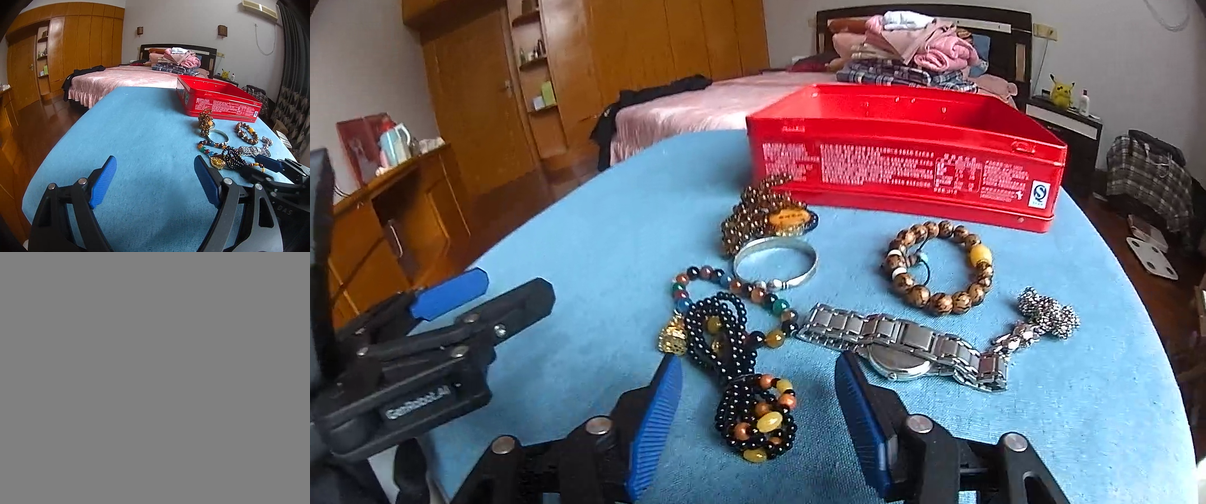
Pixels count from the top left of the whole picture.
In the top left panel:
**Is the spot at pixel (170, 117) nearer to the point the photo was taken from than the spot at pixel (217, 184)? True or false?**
false

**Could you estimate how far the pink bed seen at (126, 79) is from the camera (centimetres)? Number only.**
80.7

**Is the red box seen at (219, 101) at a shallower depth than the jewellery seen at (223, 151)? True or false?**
false

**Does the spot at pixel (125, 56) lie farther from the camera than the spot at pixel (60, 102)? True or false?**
true

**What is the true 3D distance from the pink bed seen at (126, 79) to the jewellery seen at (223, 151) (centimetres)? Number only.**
81.7

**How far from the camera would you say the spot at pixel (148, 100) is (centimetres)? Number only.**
35.6

